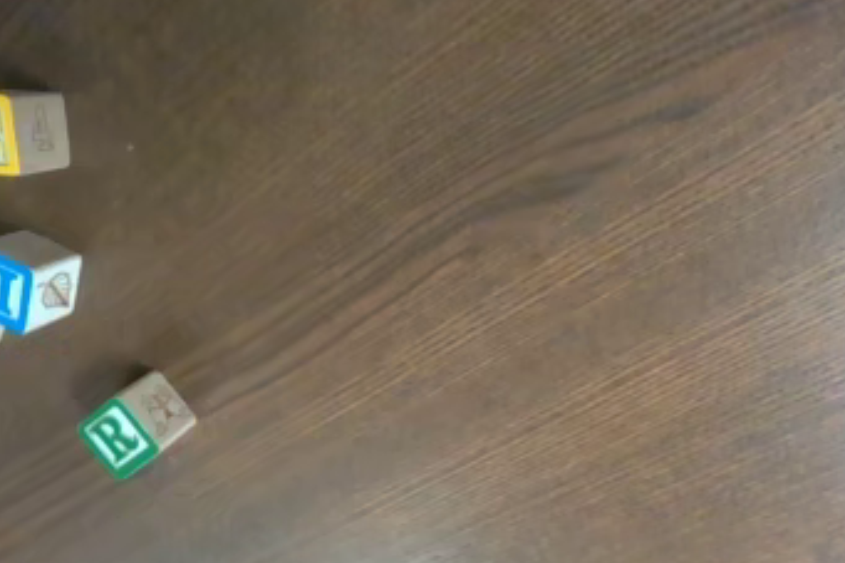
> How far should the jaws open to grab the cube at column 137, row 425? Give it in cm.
4.2 centimeters.
